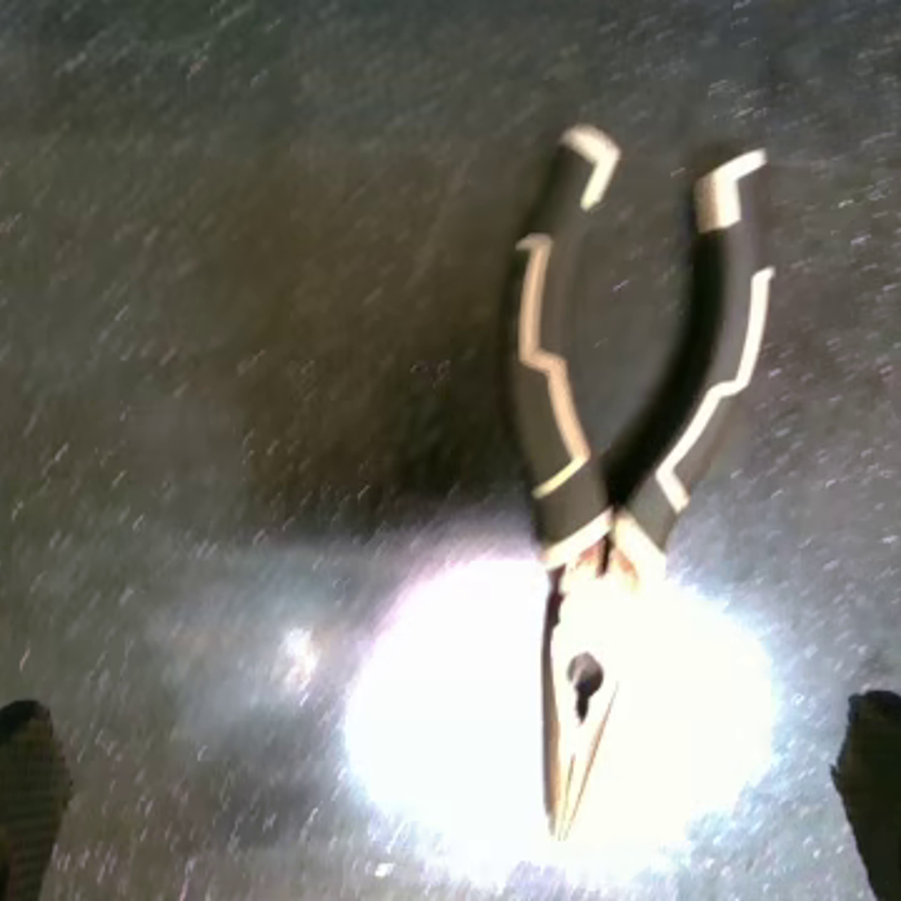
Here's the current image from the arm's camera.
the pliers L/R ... right
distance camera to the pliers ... 19.1 cm
